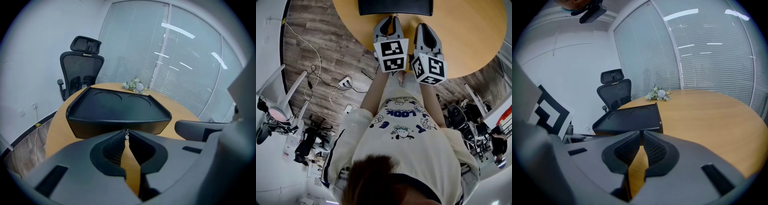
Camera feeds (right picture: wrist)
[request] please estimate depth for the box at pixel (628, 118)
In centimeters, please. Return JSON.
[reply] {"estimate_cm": 18.4}
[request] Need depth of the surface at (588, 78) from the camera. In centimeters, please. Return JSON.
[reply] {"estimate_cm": 86.1}
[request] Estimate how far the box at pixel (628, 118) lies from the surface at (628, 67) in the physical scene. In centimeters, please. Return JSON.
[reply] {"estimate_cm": 112.8}
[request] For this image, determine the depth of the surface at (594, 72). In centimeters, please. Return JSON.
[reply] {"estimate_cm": 91.5}
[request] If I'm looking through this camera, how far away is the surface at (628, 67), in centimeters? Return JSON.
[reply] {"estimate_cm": 103.2}
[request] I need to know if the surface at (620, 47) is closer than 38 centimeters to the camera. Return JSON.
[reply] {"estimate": false}
